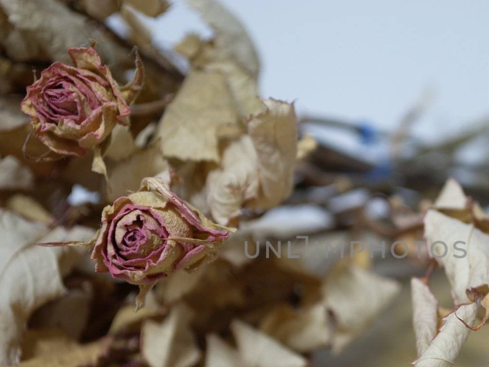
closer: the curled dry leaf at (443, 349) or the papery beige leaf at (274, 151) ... The curled dry leaf
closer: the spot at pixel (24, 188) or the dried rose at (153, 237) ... The dried rose at (153, 237)
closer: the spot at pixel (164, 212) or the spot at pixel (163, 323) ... The spot at pixel (164, 212)
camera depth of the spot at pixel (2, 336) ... 0.265 m
